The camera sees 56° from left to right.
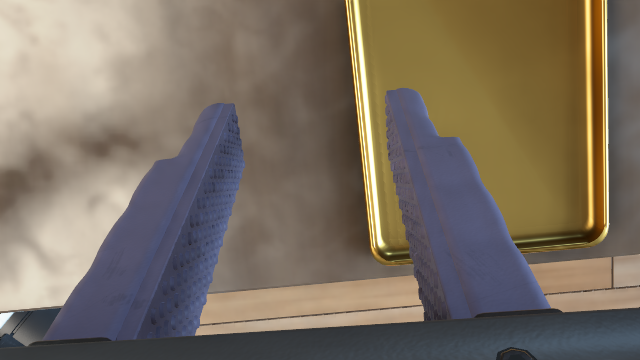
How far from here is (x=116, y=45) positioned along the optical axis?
277 millimetres

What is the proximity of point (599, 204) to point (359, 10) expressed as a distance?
141 mm

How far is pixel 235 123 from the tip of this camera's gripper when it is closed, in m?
0.03

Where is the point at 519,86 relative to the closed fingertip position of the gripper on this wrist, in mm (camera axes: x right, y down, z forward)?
(92, -24, 63)

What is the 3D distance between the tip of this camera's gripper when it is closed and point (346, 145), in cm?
7.7

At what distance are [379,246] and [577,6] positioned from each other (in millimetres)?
139

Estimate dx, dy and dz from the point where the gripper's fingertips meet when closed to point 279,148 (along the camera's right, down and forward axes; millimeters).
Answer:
(-17, 3, 77)

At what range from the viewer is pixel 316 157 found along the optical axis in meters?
0.28

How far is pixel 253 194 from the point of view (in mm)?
290

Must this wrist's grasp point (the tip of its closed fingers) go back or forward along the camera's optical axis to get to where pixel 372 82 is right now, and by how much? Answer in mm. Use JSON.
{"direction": "forward", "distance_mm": 65}

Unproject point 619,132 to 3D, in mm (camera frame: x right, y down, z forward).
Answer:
(138, -22, 276)

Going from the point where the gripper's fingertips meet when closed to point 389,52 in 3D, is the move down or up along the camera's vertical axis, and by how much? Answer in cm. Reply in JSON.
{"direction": "up", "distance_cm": 4.0}

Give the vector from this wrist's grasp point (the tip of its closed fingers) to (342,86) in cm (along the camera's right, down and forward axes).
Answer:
(1.3, -2.5, 6.9)

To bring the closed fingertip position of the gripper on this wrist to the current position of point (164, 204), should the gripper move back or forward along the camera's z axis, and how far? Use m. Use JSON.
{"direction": "back", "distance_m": 0.069}

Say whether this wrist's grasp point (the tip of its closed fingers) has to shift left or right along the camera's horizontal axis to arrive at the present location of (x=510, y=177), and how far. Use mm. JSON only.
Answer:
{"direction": "right", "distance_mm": 91}

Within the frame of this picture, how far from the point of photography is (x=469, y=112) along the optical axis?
0.899 feet

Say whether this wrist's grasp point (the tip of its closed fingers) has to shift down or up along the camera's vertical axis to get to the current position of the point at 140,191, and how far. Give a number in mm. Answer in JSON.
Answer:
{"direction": "down", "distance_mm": 20}

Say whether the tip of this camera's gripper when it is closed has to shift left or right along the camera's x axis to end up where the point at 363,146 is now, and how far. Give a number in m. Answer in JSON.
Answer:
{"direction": "right", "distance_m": 0.022}

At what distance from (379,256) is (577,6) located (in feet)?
0.46

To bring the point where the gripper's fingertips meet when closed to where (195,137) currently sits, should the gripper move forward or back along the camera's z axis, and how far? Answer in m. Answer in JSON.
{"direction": "back", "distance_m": 0.032}
